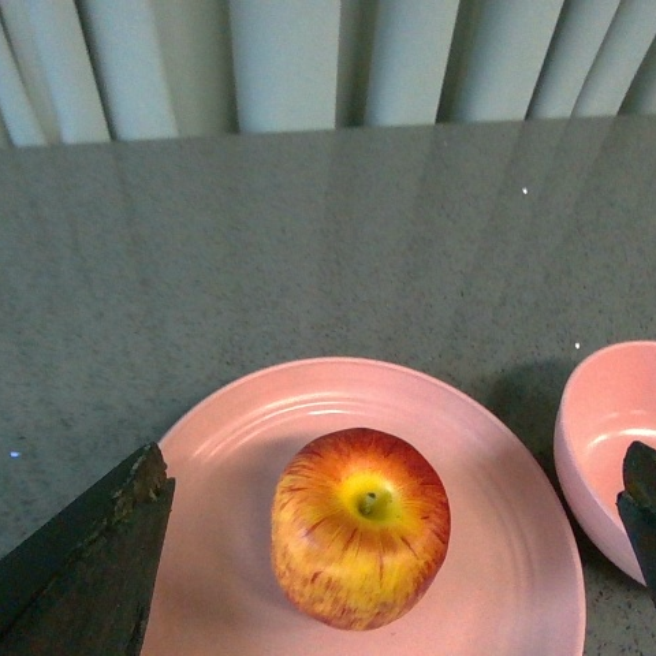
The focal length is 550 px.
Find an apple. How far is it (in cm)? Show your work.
Location: (361, 515)
Edge pixels: (360, 428), (360, 629)
Apparent size = 629 - 428 = 201 px
True size ≈ 7.3 cm
Distance = focal length * true size / apparent size = 550 * 7.3 / 201 = 20.0 cm
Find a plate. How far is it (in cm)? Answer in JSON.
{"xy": [507, 593], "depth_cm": 24.1}
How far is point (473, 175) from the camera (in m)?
0.51
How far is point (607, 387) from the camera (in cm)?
29.2
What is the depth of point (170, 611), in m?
0.22
